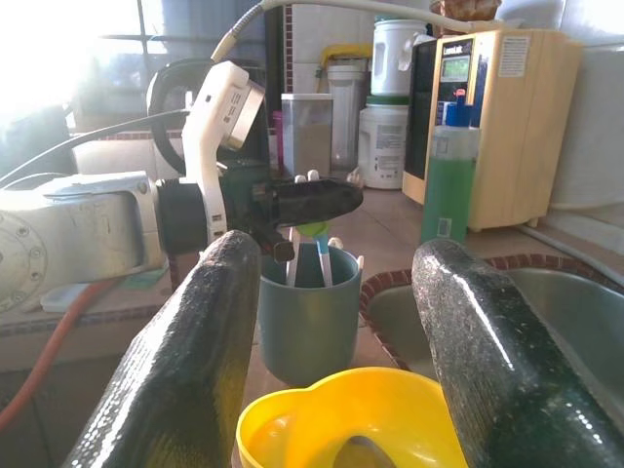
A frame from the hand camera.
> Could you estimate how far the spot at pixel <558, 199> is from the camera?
about 62.1 centimeters
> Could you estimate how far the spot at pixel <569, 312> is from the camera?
about 51.0 centimeters
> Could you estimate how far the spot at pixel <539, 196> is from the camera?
about 60.0 centimeters
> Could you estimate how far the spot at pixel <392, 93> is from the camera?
about 80.7 centimeters
